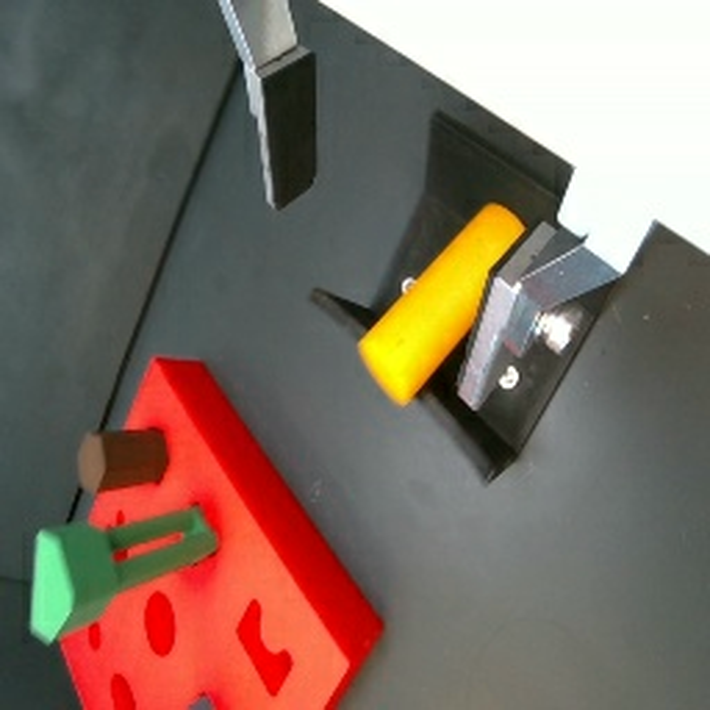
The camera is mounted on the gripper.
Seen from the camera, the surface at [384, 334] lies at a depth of 21.5 cm.
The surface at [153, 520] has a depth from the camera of 28.2 cm.
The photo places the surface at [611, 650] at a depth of 22.7 cm.
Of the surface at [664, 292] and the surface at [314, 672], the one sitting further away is the surface at [314, 672].
